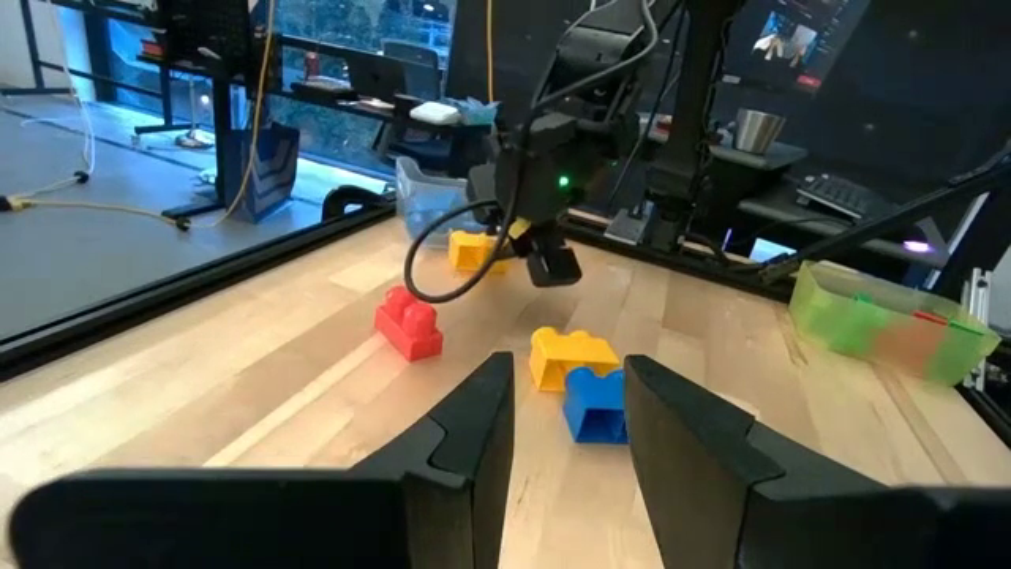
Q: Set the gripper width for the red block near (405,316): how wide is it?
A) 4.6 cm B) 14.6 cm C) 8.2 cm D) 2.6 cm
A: A
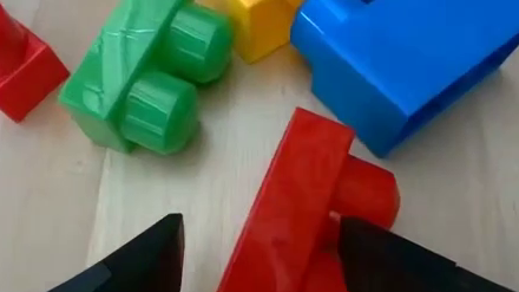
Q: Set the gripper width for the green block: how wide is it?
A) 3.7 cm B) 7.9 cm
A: A
